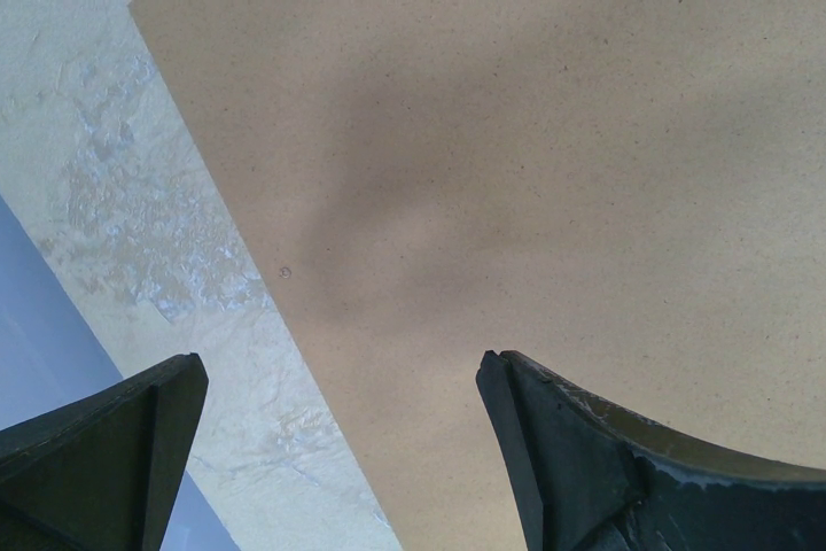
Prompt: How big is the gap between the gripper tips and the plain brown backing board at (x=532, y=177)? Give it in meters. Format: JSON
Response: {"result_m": 0.094}

